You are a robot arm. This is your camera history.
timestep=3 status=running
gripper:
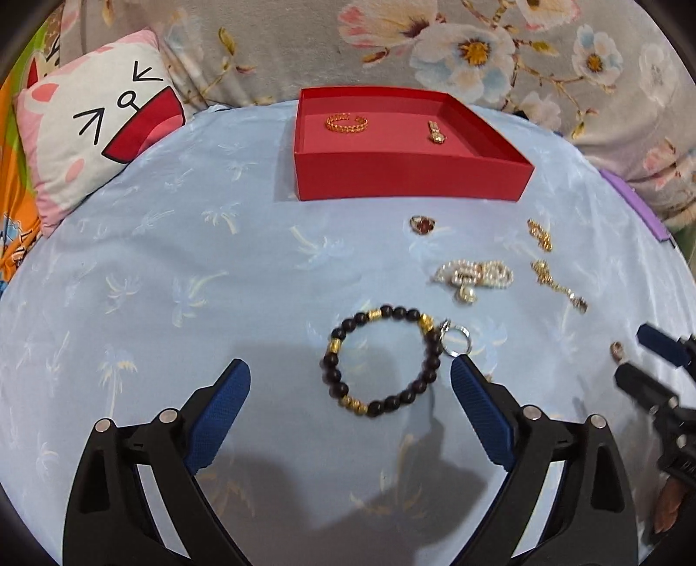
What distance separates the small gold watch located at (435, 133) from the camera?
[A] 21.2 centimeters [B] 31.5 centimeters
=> B
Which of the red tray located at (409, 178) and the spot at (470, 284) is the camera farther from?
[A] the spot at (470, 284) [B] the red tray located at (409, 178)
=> B
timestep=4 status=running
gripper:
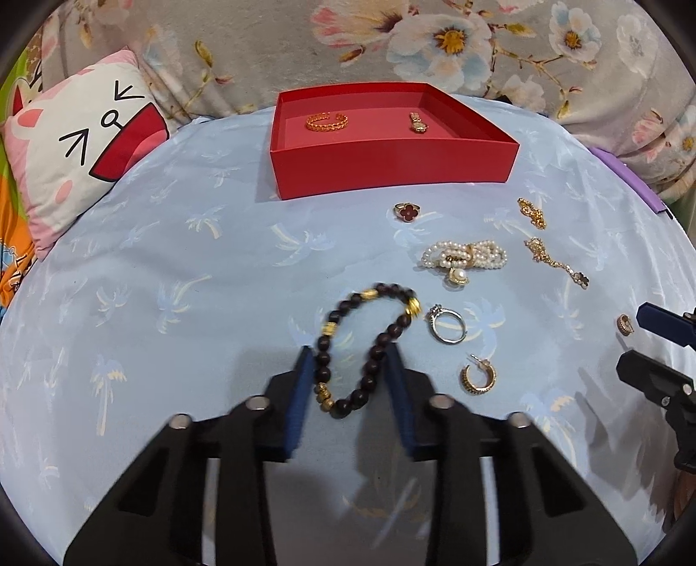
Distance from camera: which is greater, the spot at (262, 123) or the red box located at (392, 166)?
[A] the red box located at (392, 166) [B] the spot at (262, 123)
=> B
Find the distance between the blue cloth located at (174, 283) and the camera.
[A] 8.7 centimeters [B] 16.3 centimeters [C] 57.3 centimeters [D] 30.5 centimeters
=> B
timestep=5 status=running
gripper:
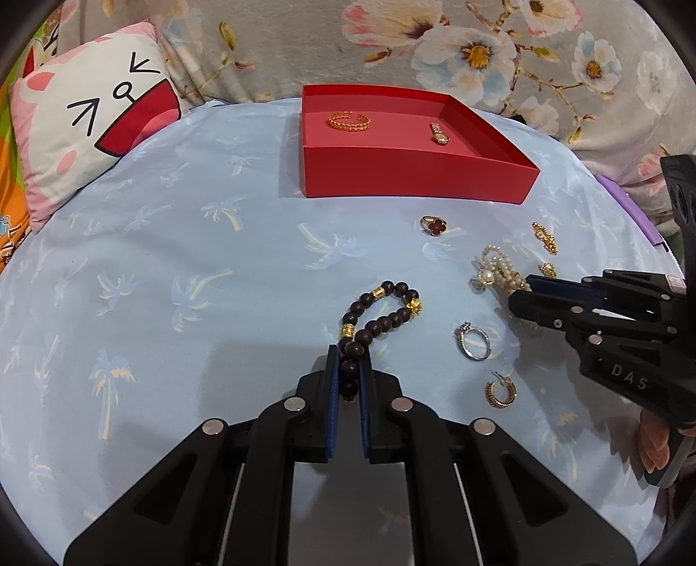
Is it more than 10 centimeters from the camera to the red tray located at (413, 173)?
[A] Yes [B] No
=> A
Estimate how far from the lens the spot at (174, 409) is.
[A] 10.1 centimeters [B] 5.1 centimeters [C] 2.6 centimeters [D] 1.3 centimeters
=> A
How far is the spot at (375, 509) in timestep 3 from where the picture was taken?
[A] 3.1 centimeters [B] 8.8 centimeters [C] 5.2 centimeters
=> B
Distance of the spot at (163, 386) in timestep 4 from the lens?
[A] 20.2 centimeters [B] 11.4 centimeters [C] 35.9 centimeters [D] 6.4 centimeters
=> B
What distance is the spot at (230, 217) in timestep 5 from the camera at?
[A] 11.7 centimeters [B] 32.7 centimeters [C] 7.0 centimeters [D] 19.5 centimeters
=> D
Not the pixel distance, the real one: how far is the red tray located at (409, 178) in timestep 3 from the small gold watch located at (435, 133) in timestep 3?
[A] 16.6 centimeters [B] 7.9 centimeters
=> A
